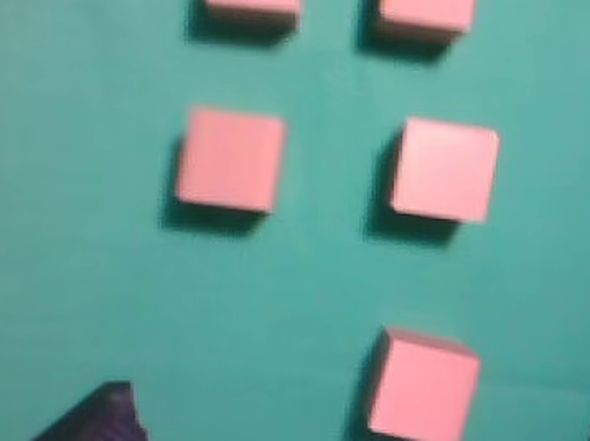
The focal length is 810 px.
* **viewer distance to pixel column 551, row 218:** 29.2cm.
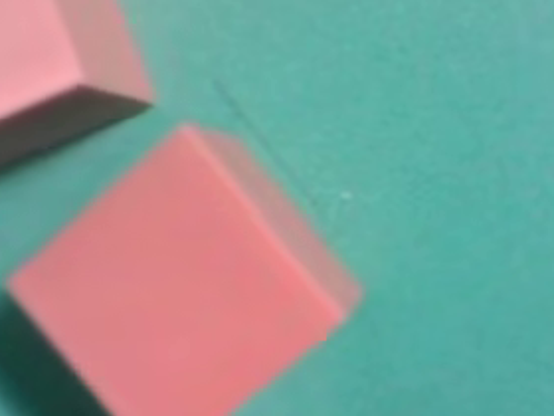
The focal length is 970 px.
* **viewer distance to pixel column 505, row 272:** 14.6cm.
